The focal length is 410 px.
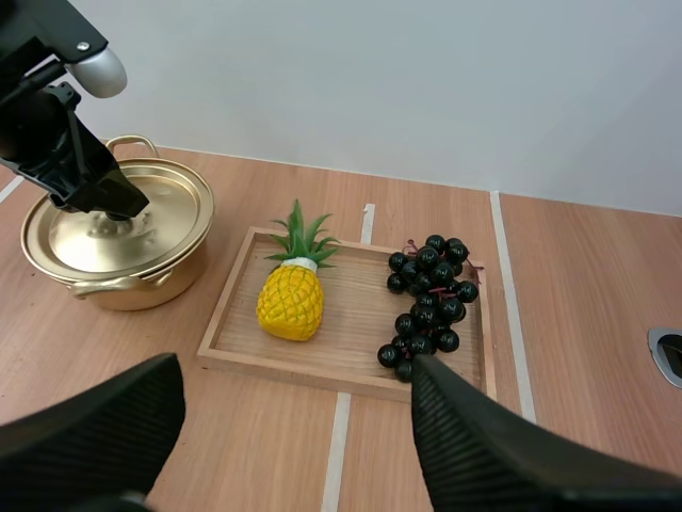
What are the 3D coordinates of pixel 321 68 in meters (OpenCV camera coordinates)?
(-0.028, -0.215, 0.461)

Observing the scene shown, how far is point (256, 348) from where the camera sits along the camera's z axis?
383mm

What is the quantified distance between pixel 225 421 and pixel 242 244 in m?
0.181

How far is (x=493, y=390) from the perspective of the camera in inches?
13.91

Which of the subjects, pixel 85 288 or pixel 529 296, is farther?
pixel 529 296

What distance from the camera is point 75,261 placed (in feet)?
1.171

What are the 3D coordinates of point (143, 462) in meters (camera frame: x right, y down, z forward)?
(-0.047, 0.047, 0.094)

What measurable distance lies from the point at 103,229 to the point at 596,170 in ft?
1.836

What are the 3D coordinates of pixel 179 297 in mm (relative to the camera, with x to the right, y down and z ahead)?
(-171, 38, 424)

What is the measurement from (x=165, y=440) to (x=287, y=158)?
49.7 cm

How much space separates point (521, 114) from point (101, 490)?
0.510m

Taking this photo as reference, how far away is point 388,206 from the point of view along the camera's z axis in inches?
20.78

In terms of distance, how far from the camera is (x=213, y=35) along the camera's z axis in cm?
44.9

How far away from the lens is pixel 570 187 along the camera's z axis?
0.538 meters

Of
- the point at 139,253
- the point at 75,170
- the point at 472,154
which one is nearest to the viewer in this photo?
the point at 75,170

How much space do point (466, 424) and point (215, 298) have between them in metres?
0.382

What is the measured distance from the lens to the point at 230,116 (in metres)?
0.526

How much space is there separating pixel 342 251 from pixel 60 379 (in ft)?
0.951

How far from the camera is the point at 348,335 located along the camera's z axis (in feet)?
1.302

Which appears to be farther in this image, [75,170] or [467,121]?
[467,121]

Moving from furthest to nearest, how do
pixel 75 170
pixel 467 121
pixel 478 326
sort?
pixel 467 121, pixel 478 326, pixel 75 170

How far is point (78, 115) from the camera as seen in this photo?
0.556 metres

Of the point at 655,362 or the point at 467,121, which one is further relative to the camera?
the point at 467,121
